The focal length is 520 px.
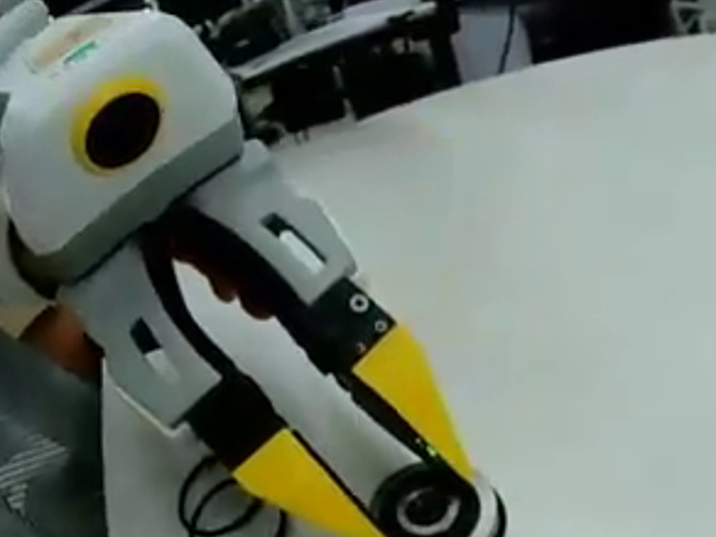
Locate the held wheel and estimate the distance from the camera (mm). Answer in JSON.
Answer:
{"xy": [437, 516], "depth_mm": 138}

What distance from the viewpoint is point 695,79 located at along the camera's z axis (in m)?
0.505

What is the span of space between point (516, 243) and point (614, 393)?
0.411 ft

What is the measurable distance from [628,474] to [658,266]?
0.130m

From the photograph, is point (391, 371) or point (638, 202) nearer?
point (391, 371)

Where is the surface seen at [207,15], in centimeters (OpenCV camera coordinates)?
(-125.5, -202.6, 368.2)

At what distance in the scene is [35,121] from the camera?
4.22 inches

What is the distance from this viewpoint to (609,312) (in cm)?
21.7

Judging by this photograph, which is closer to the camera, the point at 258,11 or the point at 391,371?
the point at 391,371

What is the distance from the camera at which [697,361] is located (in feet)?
0.577

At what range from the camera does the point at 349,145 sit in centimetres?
53.8

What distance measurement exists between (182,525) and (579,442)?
0.162 meters

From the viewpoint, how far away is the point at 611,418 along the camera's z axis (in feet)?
0.555

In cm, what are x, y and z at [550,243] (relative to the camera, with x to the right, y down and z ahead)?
(10.8, -1.6, 27.8)

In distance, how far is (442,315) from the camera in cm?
25.1

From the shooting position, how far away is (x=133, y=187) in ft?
0.445

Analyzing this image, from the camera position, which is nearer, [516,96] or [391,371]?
[391,371]

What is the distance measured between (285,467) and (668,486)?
12.3 centimetres
